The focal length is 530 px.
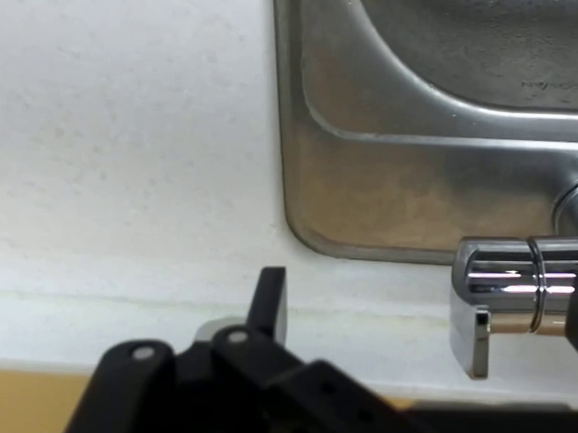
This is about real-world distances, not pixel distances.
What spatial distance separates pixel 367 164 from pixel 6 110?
193mm

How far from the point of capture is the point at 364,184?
0.303 meters

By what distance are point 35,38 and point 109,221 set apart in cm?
11.2

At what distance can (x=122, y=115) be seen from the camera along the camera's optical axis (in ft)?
0.926

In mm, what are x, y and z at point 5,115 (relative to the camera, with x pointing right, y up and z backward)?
(-148, 53, -293)

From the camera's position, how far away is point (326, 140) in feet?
0.949

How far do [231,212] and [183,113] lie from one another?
0.217 feet

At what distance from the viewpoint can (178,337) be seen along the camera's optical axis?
1.171ft

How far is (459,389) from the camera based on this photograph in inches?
12.45

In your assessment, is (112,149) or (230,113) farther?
(112,149)

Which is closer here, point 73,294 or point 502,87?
point 502,87

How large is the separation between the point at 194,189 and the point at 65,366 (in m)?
0.148

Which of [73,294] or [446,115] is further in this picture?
[73,294]

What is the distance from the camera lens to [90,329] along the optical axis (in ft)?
1.199

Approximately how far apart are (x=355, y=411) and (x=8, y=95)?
269mm

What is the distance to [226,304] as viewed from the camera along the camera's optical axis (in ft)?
1.198

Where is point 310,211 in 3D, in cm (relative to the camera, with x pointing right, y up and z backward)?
(1.3, 0.3, -31.7)

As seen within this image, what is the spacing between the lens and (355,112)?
280mm

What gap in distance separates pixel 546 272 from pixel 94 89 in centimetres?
23.7

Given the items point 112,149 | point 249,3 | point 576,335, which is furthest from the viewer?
point 112,149

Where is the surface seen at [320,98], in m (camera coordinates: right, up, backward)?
(0.017, 0.062, -0.276)

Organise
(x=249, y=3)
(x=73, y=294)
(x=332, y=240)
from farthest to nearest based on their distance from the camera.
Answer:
(x=73, y=294)
(x=332, y=240)
(x=249, y=3)

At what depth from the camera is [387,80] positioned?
0.270 m
